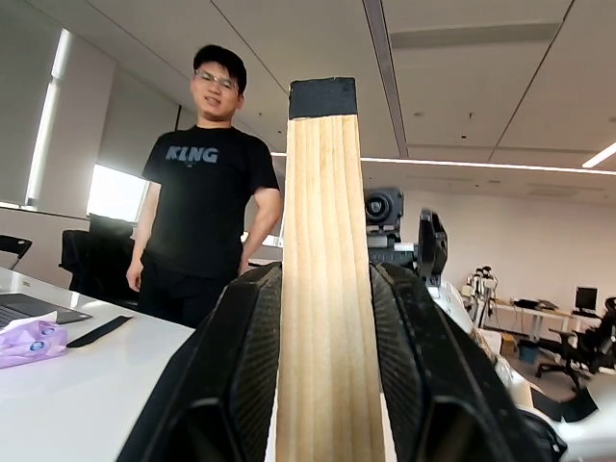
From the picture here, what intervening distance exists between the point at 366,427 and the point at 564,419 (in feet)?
1.050

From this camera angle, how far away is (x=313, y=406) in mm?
78

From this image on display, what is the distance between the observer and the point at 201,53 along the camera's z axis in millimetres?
978

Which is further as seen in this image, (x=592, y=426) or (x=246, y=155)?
(x=246, y=155)

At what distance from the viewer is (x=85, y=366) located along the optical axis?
0.602 m

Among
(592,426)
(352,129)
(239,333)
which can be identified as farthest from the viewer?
(592,426)

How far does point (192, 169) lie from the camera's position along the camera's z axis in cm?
101.5

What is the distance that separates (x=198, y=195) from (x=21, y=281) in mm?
768

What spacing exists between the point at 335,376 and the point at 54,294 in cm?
133.5

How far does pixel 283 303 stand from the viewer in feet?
0.296

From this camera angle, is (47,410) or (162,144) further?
(162,144)

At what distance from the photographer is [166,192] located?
103.7 centimetres

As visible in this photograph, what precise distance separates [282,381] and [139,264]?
4.000 ft

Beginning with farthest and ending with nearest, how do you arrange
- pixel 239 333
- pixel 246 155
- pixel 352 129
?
pixel 246 155 > pixel 352 129 > pixel 239 333

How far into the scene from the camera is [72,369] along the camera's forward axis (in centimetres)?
58.1

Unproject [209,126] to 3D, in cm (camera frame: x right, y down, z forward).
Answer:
(-39.1, -44.4, 104.6)

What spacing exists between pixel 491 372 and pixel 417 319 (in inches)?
0.64

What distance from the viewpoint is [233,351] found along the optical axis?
0.057 m

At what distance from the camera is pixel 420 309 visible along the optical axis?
68 mm

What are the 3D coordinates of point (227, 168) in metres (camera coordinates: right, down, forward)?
(-0.319, -0.286, 1.022)

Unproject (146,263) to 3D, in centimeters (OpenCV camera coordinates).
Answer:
(-63.9, 4.7, 108.8)

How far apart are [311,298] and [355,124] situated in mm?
71

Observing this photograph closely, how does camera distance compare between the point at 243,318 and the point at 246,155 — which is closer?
the point at 243,318
